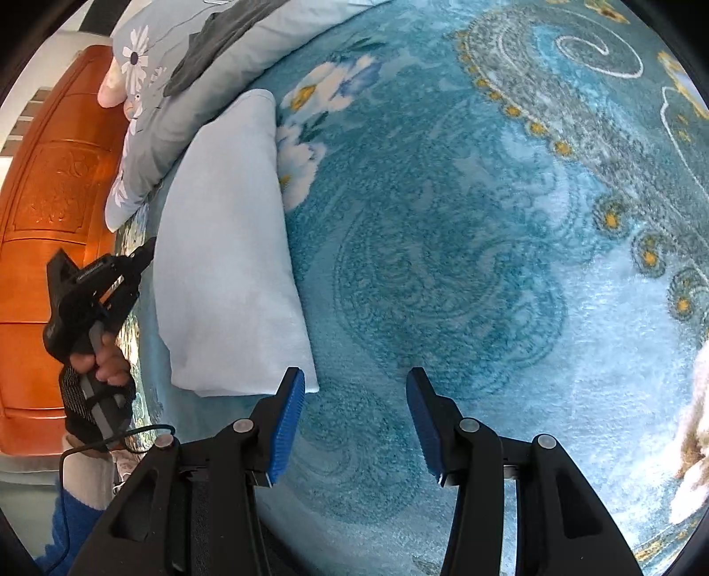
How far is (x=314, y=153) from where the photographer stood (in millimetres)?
151

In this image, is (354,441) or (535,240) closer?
(535,240)

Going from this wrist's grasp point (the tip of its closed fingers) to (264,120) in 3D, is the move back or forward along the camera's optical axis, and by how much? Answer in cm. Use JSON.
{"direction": "forward", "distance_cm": 3.1}

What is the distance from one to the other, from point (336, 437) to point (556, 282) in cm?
12.6

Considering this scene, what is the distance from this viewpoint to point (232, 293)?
144 millimetres

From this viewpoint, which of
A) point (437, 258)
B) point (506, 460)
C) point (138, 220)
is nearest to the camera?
point (506, 460)

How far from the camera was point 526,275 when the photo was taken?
0.284 feet

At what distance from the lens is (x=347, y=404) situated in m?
0.129

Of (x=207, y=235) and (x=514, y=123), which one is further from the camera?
(x=207, y=235)

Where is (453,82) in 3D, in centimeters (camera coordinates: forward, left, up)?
(10.1, -5.1, 11.6)

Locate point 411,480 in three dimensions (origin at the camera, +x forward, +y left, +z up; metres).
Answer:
(0.106, -0.026, -0.084)

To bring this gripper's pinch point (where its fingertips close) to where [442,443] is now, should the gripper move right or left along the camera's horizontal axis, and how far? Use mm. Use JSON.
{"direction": "right", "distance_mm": 24}

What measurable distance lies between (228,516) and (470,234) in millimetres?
120

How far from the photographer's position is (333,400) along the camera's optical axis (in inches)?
5.26

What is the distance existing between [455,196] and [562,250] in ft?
0.165

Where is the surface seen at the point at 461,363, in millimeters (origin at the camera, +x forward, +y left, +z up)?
(100, -42, -24)

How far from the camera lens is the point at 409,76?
0.375ft

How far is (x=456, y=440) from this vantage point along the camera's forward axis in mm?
70

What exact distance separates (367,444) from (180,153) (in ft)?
1.381

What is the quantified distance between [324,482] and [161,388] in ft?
0.996

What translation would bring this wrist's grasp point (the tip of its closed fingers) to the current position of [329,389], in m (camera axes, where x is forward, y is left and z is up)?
(0.007, 0.015, -0.009)

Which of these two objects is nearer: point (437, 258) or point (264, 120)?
point (437, 258)

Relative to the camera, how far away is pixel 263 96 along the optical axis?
0.161m

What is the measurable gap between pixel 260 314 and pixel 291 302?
0.060 ft

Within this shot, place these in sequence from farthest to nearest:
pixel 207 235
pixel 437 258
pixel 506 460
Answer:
pixel 207 235 > pixel 437 258 > pixel 506 460

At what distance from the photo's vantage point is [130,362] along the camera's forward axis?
423mm

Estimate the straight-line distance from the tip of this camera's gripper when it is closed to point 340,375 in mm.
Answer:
9
